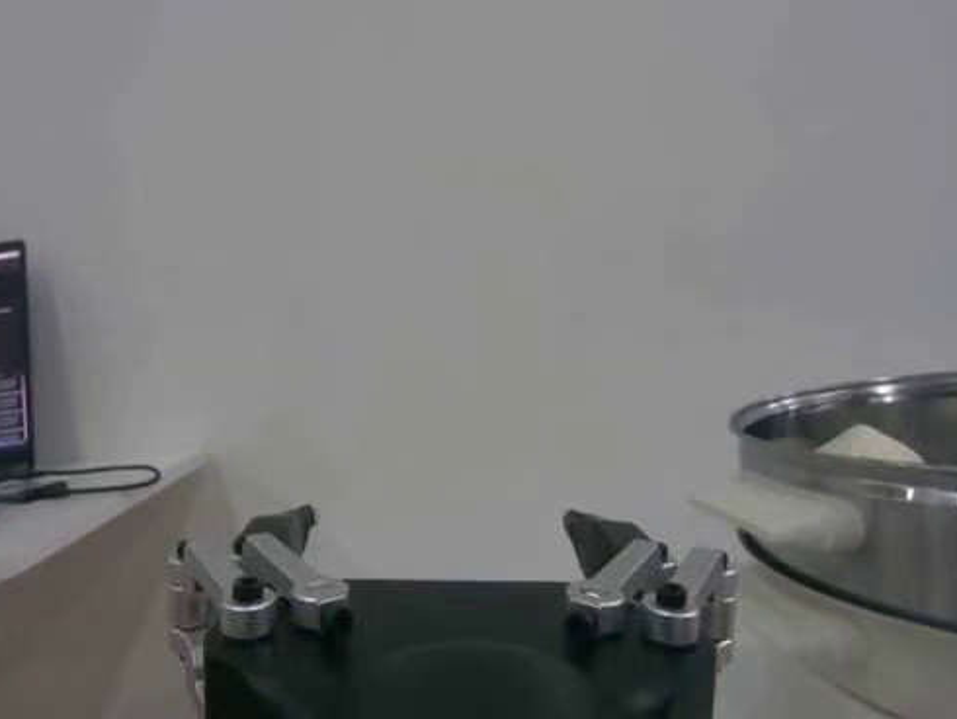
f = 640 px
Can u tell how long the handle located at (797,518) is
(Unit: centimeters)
8.3 cm
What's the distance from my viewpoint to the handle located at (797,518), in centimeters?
30.9 cm
